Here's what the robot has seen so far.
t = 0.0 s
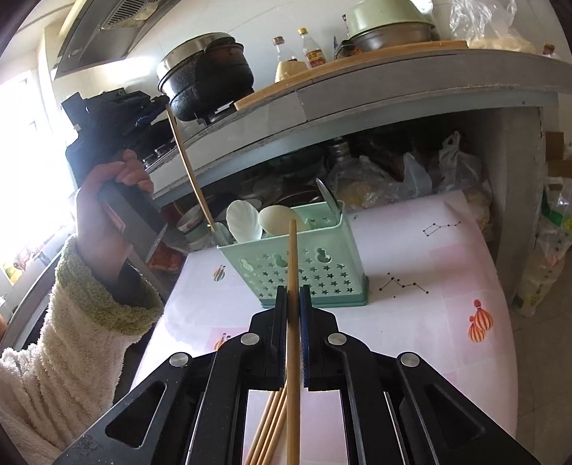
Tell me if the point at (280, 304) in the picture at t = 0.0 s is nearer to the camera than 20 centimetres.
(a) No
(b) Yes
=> (b)
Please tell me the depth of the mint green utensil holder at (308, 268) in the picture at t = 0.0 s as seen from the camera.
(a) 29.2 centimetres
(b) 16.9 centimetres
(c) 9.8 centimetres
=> (a)
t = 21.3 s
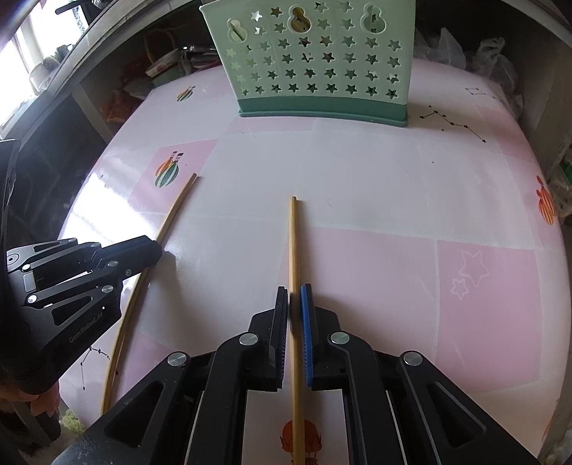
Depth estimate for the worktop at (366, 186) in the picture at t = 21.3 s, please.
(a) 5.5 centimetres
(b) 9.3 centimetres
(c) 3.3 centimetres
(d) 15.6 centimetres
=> (d)
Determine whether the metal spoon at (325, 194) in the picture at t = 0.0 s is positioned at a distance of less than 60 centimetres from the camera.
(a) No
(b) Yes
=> (b)
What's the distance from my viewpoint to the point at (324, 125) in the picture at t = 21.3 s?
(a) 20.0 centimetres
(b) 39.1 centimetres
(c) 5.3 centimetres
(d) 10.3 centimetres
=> (a)
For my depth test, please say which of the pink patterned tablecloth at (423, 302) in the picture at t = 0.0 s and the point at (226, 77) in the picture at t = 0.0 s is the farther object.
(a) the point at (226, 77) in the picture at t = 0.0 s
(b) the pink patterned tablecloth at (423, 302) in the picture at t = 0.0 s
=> (a)
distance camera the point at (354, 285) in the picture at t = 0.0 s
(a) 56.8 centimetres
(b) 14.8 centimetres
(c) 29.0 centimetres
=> (c)
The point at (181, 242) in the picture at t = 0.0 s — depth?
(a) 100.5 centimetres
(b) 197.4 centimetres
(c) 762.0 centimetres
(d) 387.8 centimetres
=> (a)
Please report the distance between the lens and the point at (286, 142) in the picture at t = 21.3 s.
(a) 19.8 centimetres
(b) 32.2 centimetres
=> (a)
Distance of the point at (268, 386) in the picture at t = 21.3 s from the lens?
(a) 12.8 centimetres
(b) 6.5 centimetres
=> (b)
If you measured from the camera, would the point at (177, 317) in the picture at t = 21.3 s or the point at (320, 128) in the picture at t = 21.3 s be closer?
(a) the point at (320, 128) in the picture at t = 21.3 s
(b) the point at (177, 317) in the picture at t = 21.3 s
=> (b)
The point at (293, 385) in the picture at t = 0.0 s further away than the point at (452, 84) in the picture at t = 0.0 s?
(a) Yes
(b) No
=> (b)
